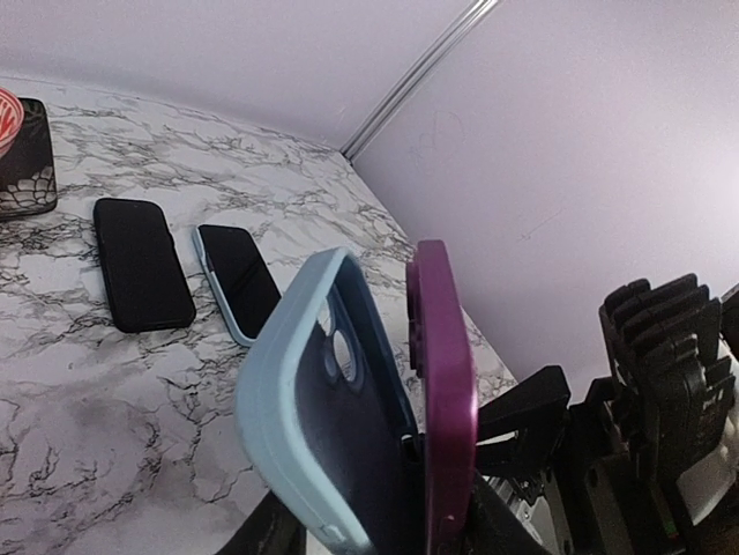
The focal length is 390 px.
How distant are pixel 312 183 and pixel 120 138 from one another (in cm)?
34.3

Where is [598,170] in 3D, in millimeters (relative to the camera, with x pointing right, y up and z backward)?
(429, 222, -650)

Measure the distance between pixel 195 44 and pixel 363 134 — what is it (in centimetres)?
49.4

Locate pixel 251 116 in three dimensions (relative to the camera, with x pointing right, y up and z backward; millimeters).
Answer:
(-243, 326, -678)

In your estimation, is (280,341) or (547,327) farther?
(547,327)

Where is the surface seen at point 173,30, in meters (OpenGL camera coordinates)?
(-0.305, 0.382, -0.445)

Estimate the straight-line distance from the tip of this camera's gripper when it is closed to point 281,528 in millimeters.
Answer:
33

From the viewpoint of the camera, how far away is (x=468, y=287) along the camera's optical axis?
0.816m

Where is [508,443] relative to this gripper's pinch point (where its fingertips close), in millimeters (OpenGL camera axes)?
(65, -26, -84)

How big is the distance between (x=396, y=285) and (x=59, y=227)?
1.567 feet

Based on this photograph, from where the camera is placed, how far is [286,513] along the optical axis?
72mm

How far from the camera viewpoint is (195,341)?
0.308 meters

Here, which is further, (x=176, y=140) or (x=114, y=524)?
(x=176, y=140)

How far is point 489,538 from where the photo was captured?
62 mm

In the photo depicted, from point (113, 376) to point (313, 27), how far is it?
2.109 ft

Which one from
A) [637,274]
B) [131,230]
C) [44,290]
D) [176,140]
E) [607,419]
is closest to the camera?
[607,419]

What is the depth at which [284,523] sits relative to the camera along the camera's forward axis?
0.069m

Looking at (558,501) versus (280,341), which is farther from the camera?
(558,501)

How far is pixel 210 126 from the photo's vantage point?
0.564 metres

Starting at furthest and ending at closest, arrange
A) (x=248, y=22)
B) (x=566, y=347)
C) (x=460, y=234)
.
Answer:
1. (x=460, y=234)
2. (x=566, y=347)
3. (x=248, y=22)

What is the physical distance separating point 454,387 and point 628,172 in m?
0.762

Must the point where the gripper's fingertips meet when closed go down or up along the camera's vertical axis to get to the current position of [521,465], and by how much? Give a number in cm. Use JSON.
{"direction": "down", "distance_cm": 3.7}

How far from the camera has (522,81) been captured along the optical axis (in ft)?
2.351

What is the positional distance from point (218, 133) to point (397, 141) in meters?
0.455

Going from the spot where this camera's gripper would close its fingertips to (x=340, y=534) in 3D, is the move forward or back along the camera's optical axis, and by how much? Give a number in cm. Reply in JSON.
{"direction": "back", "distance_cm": 3.0}

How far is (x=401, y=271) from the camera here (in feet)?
2.188

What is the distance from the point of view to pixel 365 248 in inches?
25.15
